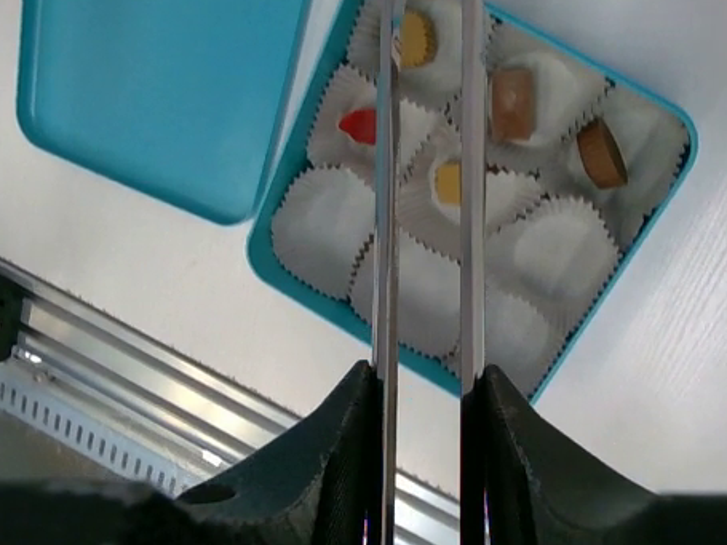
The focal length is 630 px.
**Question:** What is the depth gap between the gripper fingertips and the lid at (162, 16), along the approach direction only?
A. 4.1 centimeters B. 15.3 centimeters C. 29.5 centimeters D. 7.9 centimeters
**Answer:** C.

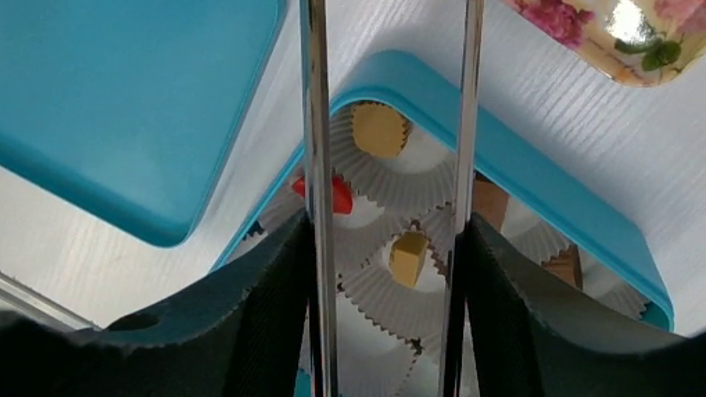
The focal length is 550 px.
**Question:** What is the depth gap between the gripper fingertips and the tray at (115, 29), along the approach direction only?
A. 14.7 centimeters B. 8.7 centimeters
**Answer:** A.

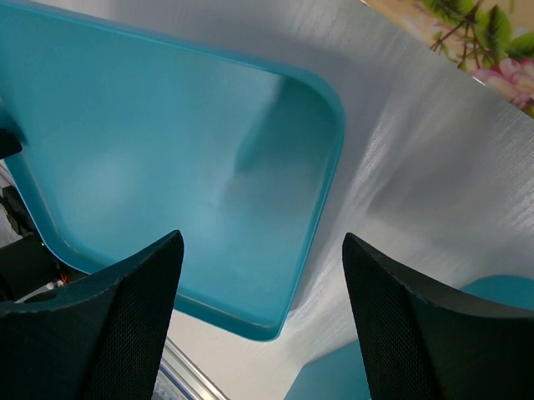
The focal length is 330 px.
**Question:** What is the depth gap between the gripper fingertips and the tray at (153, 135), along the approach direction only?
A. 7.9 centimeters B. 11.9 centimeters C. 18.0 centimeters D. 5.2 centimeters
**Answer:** D.

